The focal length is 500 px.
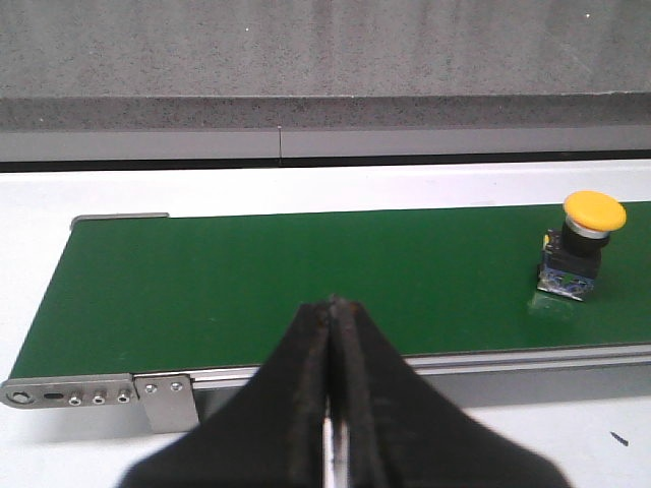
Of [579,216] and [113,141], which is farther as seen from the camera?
[113,141]

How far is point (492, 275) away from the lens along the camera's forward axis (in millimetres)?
386

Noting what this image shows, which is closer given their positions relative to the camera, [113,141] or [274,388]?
[274,388]

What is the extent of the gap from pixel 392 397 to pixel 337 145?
53.4 centimetres

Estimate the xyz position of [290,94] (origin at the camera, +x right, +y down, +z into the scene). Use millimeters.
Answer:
(-39, -138, 541)

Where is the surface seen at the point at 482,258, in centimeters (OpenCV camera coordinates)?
(12.5, 3.0, 39.9)

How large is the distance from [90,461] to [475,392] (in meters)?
0.279

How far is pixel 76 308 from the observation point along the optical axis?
13.72 inches

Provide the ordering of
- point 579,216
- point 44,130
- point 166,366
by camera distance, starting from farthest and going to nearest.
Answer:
point 44,130
point 579,216
point 166,366

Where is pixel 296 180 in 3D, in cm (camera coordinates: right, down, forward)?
(-3.5, -4.8, 58.4)

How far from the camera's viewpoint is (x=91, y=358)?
0.319 meters

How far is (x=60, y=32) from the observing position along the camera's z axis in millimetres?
639

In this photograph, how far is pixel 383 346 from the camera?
92mm

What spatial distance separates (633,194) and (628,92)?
118mm

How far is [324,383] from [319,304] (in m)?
0.023

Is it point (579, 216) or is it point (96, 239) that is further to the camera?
point (96, 239)

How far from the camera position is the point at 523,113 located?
1.892 ft

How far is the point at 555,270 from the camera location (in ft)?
1.178

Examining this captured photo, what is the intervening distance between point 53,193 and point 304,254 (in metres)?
0.322

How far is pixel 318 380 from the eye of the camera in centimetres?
8.5

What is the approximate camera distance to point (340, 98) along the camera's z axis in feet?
1.787

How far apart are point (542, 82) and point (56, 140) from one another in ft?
1.822

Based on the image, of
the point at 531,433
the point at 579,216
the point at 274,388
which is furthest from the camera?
the point at 531,433
